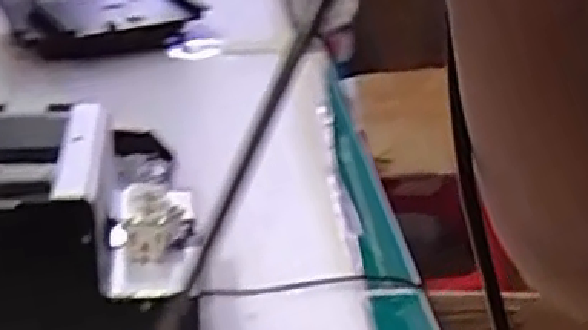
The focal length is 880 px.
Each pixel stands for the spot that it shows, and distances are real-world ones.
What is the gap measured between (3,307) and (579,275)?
0.31 m

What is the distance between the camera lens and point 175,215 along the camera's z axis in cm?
56.1

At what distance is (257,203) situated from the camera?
100.7cm

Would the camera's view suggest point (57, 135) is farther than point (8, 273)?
Yes

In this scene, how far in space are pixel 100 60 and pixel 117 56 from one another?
0.073ft

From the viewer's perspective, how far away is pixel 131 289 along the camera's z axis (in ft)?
1.66

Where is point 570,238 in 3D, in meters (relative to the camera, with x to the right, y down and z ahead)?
(0.123, 0.033, 0.393)

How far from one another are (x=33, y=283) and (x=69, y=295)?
0.02 metres

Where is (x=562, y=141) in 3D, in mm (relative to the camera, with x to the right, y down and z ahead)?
(108, -9, 356)

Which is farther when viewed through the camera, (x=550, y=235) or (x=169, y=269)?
(x=169, y=269)

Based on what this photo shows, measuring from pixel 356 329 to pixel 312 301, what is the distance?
0.04 metres

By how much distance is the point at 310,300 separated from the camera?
622 millimetres

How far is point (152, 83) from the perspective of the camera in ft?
3.49

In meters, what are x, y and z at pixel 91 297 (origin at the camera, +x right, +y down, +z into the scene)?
(-0.115, 0.075, 0.500)

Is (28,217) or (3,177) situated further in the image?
(3,177)

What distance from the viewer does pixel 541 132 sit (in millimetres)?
350

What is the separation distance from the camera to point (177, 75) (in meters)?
1.08

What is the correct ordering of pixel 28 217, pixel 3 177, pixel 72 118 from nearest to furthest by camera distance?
pixel 28 217
pixel 3 177
pixel 72 118

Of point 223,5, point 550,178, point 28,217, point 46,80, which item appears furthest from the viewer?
point 223,5

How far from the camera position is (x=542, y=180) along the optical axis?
37.1cm

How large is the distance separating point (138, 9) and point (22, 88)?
0.654 feet

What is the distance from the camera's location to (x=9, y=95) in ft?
3.17

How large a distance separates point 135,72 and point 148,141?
1.070 ft
